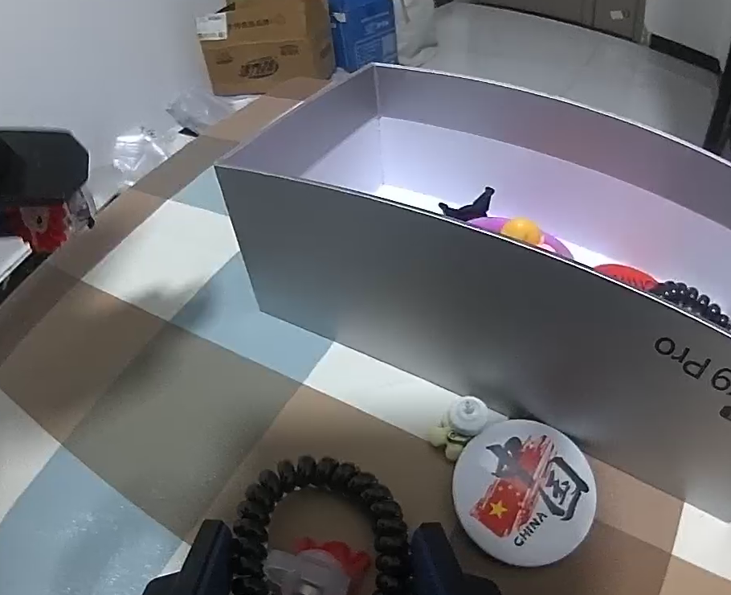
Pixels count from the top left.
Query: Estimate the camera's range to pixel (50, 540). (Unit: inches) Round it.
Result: It's about 5 in away.
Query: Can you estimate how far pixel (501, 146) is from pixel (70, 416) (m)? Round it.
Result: About 0.19 m, straight-line.
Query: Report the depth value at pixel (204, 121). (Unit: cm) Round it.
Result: Close to 104 cm.
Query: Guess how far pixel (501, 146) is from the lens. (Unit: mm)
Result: Estimated at 187 mm.
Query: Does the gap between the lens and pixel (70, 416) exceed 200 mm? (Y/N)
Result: N
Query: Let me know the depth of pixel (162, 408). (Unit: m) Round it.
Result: Pixel (162, 408) sits about 0.15 m away.
